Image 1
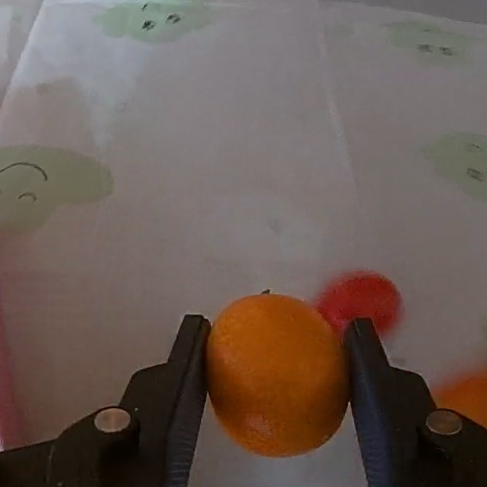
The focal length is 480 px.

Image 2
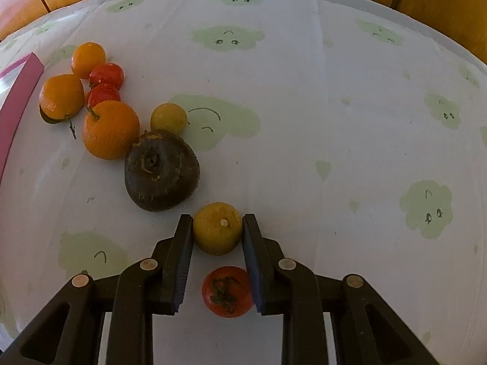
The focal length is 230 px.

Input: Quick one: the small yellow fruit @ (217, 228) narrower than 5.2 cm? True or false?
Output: true
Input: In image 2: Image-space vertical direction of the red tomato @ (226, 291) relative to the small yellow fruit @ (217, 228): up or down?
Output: down
